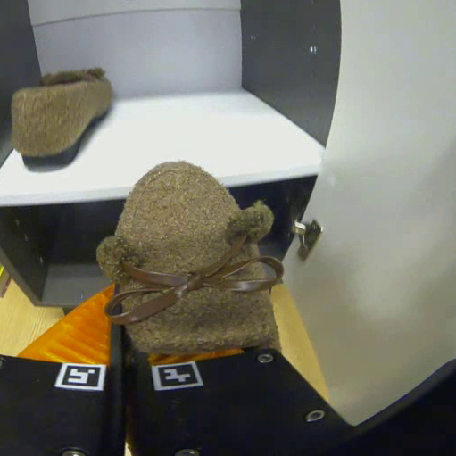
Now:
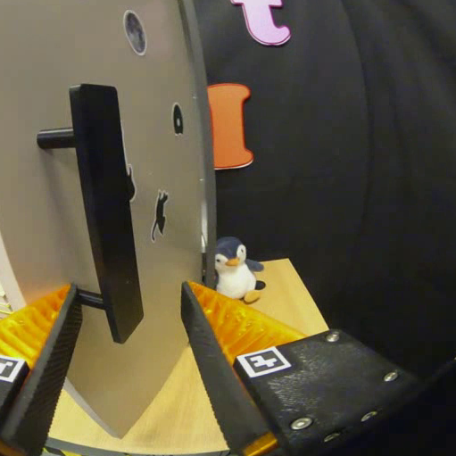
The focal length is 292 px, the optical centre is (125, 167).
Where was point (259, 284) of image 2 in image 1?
hidden
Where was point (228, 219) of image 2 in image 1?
hidden
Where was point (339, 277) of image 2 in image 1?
hidden
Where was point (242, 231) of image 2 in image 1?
hidden
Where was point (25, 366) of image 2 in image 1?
on the gripper
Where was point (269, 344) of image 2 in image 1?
on the gripper
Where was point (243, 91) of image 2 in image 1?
out of view
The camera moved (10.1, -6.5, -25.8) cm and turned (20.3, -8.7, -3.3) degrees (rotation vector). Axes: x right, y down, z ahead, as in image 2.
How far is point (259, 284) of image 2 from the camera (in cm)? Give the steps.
In image 1: hidden, so can't triangulate
Depth by eye ≈ 72.9 cm
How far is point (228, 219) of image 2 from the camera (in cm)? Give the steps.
In image 1: hidden, so can't triangulate
Depth by eye ≈ 97.1 cm
